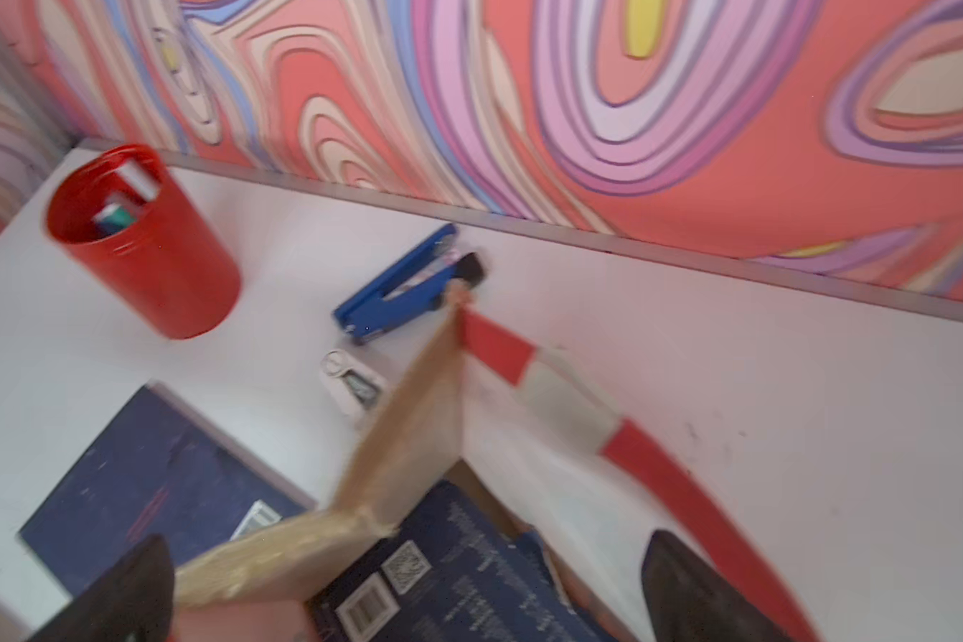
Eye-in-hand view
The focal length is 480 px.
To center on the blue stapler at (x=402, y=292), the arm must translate left.
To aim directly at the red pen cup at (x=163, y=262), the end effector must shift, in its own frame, down.
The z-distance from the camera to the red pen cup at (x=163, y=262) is 43 centimetres.
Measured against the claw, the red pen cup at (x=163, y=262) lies left.
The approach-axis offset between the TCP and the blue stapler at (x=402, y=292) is 37 centimetres.
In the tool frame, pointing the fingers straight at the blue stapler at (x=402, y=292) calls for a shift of 1 centimetre left and 13 centimetres down.
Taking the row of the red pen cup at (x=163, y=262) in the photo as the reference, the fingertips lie below it.
